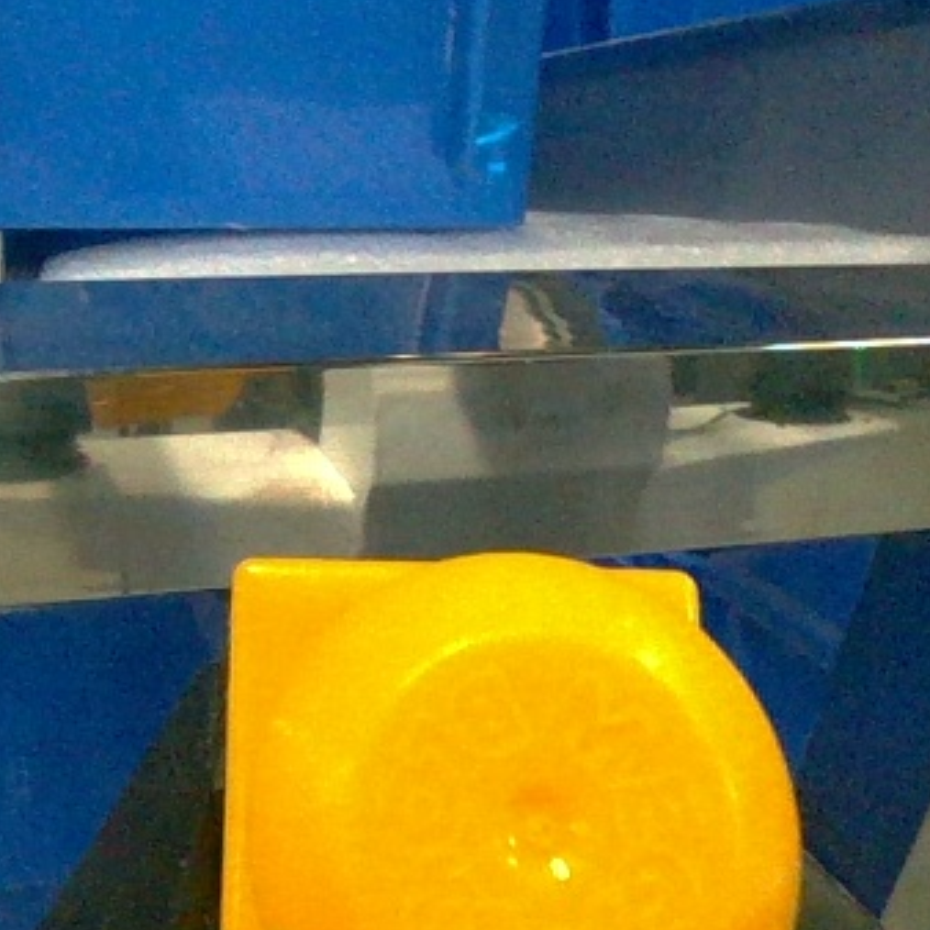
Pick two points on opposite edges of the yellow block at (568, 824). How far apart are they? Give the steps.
Actual size ≈ 3.5 cm
Opposite edges: (224, 824), (799, 824)
Size in the image = 799 − 224 = 575 px
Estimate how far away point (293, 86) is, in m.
0.224
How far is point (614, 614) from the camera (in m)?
0.066
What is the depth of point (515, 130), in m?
0.238
